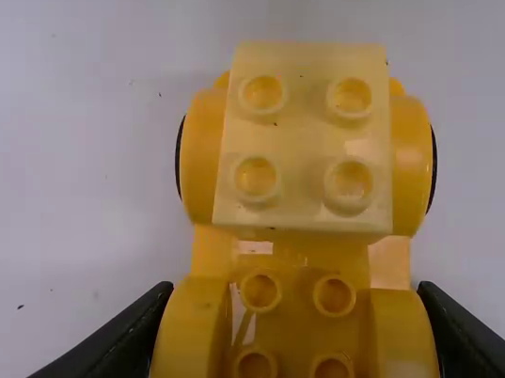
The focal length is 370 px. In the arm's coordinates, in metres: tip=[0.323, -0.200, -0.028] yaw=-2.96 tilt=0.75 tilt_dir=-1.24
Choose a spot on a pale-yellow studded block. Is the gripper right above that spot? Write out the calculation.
Pale-yellow studded block: pixel (305, 165)
Where the gripper would land: (291, 304)
Error right in the image ≈ 0.008 m
Error up in the image ≈ 0.027 m
Image right, in the arm's axes = (cos(yaw), sin(yaw)) = (cos(-2.96), sin(-2.96)) = (-0.984, -0.181)
Image up, in the arm's axes = (-sin(yaw), cos(yaw)) = (0.181, -0.984)
Move = error right × image right + error up × image up = 0.008 × (-0.984, -0.181) + 0.027 × (0.181, -0.984) = (-0.003, -0.028) m
Target = tip + move = (0.323, -0.200) + (-0.003, -0.028) = (0.320, -0.228) m
Distance to move = √((-0.003)² + (-0.028)²) = 0.028 m
Lined up (within 0.02 m)? 0.028 ≥ 0.02, so no
